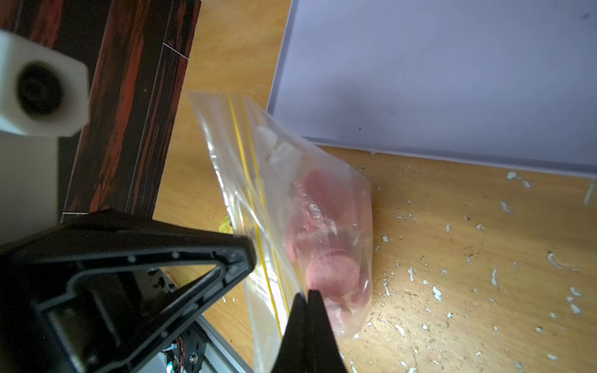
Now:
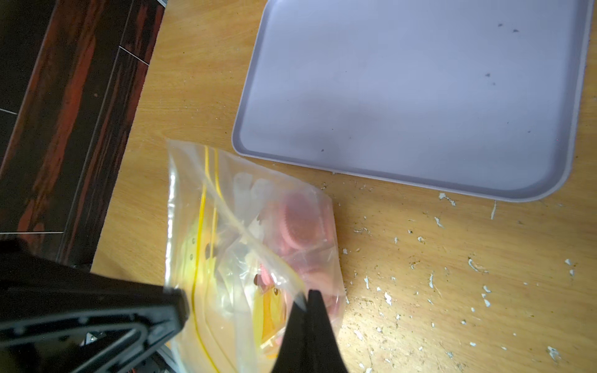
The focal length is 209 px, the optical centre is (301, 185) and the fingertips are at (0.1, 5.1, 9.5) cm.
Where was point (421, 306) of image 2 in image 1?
[480, 305]
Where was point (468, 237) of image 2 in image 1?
[548, 226]
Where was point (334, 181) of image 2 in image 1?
[373, 163]
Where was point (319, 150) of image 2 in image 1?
[356, 129]
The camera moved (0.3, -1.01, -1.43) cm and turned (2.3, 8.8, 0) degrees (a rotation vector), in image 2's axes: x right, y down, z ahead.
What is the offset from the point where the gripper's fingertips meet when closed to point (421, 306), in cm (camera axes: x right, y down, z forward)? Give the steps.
Same point in image 1: (480, 305)
Lens distortion: small
Corrected for the turn = (480, 305) rotated by (-2.3, -8.8, 0) degrees = (434, 303)
Disparity in x = 434 - 421 = 13 px
Pixels from centre = 434 - 301 = 133 px
Depth = (focal length · move right - pixels from centre · move ahead) / disparity = (209 · 0.3 - 133 · (-1.43)) / 13 = (62.7 - (-190.19)) / 13 = 252.89 / 13 = 19.5 cm
Right of the camera ≈ 11.2 cm
Down from the camera ≈ 10.6 cm
Offset = (right, down, depth) - fingertips = (11.2, 10.6, 19.5) - (0.1, 5.1, 9.5) = (11.1, 5.5, 10.0) cm
Would the fingertips close on that exact spot? no
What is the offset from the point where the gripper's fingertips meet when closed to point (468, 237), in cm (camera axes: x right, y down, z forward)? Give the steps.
Same point in image 1: (548, 226)
Lens distortion: small
Corrected for the turn = (548, 226) rotated by (-2.3, -8.8, 0) degrees = (484, 228)
Disparity in x = 484 - 468 = 16 px
Pixels from centre = 484 - 301 = 183 px
Depth = (focal length · move right - pixels from centre · move ahead) / disparity = (209 · 0.3 - 183 · (-1.43)) / 16 = (62.7 - (-261.69)) / 16 = 324.39 / 16 = 20.3 cm
Right of the camera ≈ 16.2 cm
Down from the camera ≈ 4.8 cm
Offset = (right, down, depth) - fingertips = (16.2, 4.8, 20.3) - (0.1, 5.1, 9.5) = (16.1, -0.3, 10.8) cm
Would the fingertips close on that exact spot? no
